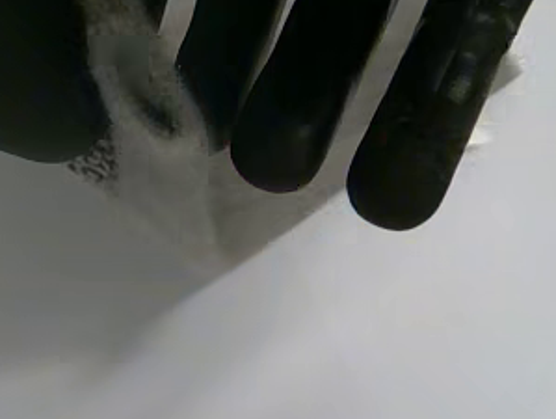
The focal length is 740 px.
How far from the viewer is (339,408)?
28.3 cm

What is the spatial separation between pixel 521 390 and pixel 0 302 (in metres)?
0.256

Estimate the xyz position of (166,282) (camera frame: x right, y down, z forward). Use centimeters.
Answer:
(-3.8, 2.4, 24.4)

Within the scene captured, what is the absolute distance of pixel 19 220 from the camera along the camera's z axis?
8.38 inches

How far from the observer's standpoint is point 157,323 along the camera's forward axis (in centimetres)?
23.8

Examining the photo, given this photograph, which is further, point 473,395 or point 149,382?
point 473,395

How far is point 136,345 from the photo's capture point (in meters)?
0.231

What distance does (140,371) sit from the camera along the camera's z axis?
230 mm

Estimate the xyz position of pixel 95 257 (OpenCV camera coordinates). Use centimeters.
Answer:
(-5.8, 1.5, 22.8)

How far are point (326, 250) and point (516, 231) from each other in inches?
5.33

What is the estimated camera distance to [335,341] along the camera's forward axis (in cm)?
28.9

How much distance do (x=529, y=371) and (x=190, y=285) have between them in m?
0.197

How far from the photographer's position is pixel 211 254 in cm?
25.8

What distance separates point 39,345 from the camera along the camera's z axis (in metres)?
0.210

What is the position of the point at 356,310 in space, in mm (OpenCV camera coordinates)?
(30, 40, 300)

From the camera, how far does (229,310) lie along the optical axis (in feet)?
0.850

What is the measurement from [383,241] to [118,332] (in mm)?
136

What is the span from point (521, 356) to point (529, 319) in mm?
20
